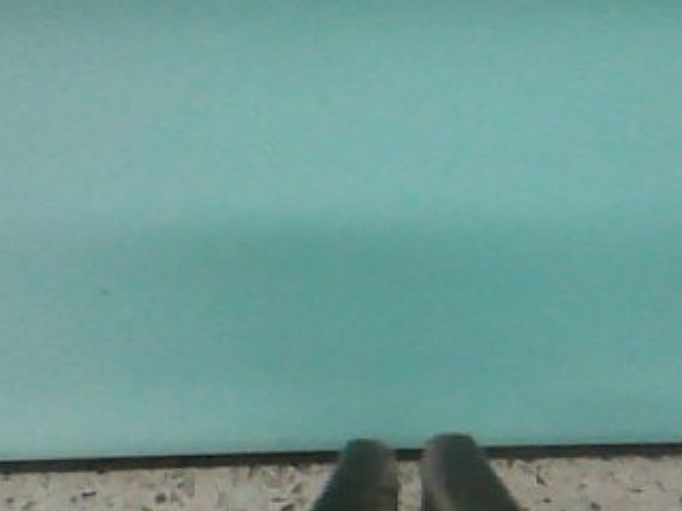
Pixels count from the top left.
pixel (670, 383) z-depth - 167 millimetres
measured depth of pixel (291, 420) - 170 millimetres
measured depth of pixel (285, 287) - 151 millimetres
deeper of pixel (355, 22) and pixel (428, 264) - pixel (428, 264)
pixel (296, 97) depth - 132 millimetres
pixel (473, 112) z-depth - 134 millimetres
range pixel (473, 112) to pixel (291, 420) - 62 millimetres
